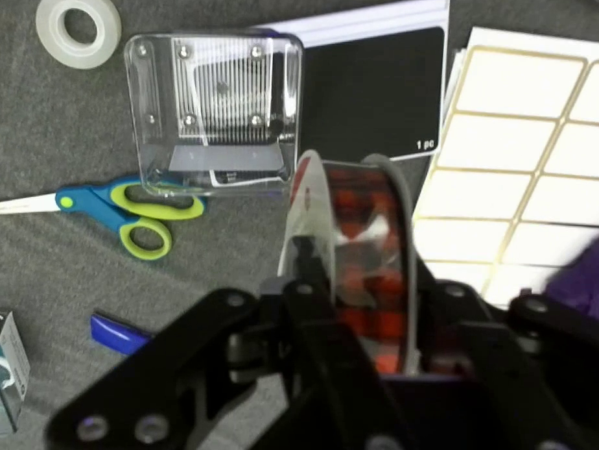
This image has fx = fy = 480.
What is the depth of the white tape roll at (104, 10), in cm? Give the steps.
Actual size ≈ 5.6 cm
Edge pixels: (37, 26), (120, 26)
Size in the image = 120 − 37 = 83 px
Depth = focal length × actual size ÷ size in the image = 480 × 5.6 ÷ 83 = 32.4 cm
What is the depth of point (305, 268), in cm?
14.2
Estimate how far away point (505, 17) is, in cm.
37.7
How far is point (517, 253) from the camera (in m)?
0.500
